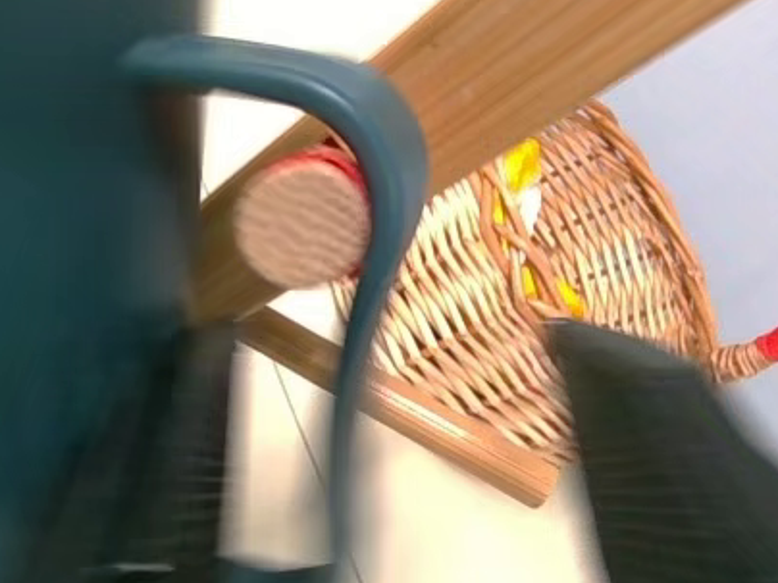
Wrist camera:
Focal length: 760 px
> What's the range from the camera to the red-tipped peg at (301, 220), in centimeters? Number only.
8.6
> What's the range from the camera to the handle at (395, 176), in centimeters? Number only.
7.9
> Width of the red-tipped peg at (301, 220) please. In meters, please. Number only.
0.016
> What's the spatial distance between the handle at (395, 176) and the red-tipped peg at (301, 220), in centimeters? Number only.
1.2
